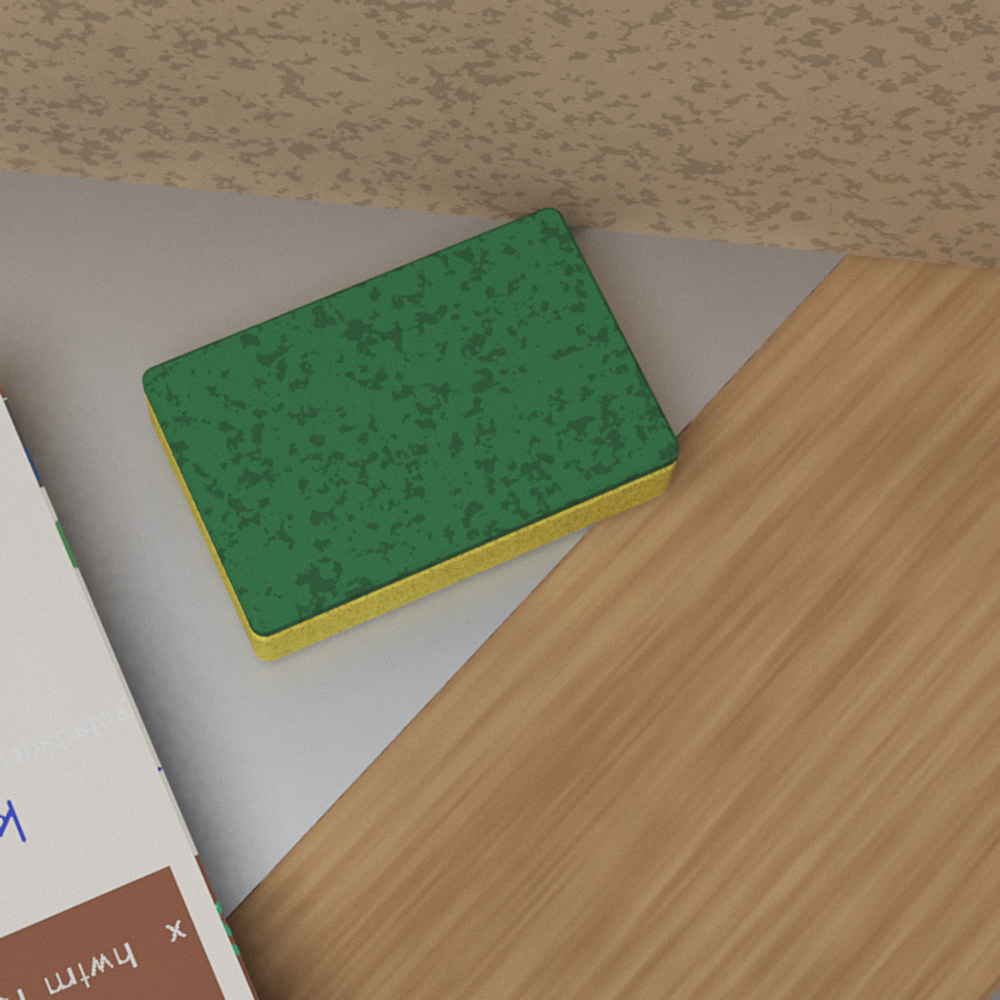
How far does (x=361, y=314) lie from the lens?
636mm

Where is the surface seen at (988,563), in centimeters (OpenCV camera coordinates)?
(11.7, 1.5, 65.3)

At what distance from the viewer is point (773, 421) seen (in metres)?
0.663

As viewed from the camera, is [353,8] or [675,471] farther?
[675,471]

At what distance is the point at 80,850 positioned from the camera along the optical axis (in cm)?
58.6

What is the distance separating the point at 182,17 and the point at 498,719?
17.6 centimetres

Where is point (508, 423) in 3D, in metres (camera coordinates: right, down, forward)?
(0.002, -0.018, 0.629)

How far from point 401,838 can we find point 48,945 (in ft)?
0.290

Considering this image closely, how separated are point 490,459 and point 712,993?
131 millimetres

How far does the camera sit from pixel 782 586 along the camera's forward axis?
2.130 feet

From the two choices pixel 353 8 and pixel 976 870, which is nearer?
pixel 353 8

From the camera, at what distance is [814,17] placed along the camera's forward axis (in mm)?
569

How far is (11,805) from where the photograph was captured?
0.589 metres

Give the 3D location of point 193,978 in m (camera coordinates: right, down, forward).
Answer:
(-0.065, 0.101, 0.578)

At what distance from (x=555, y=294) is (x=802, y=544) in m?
0.085

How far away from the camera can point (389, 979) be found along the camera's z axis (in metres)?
0.615

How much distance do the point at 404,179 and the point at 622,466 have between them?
0.093 metres

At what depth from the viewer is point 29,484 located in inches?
24.14

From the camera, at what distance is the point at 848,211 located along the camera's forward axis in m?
0.653

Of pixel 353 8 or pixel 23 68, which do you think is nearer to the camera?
pixel 353 8
